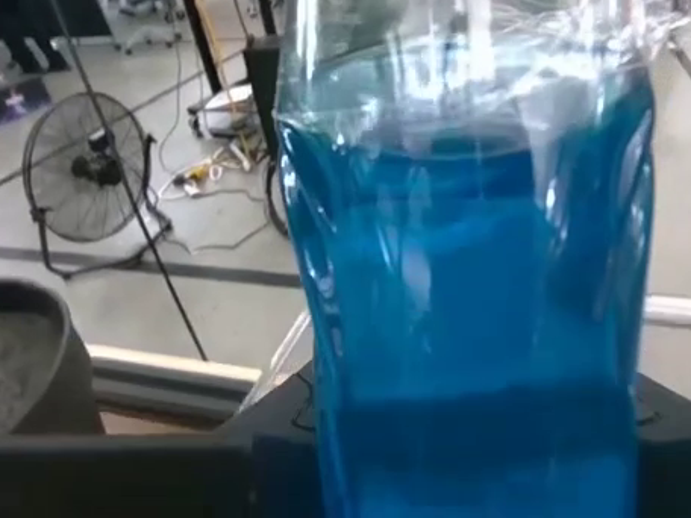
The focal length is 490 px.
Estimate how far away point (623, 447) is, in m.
0.061
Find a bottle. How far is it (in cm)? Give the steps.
Location: (478, 246)
Edge pixels: (294, 245), (649, 245)
Size in the image = 649 - 294 = 355 px
Physical size ≈ 4.8 cm
Depth = focal length × physical size / size in the image = 490 × 4.8 / 355 = 6.6 cm
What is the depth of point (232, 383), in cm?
24.3
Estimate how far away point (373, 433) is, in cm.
6.1
